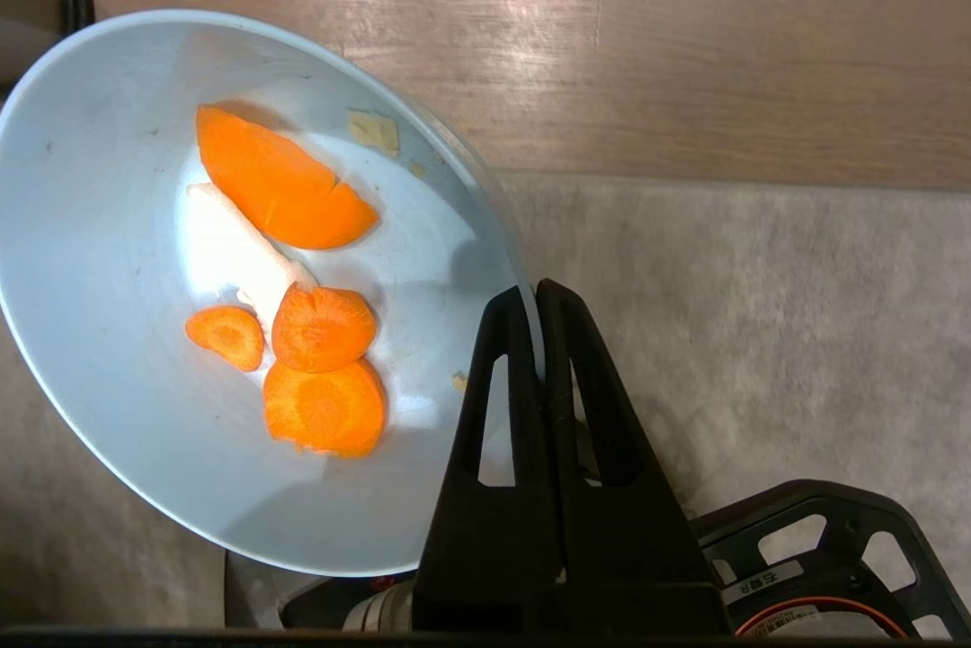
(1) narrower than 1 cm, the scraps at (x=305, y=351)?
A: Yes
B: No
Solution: B: No
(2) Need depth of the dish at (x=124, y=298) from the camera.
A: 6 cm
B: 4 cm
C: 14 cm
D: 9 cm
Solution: C: 14 cm
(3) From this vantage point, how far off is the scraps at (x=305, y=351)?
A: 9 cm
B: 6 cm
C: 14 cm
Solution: C: 14 cm
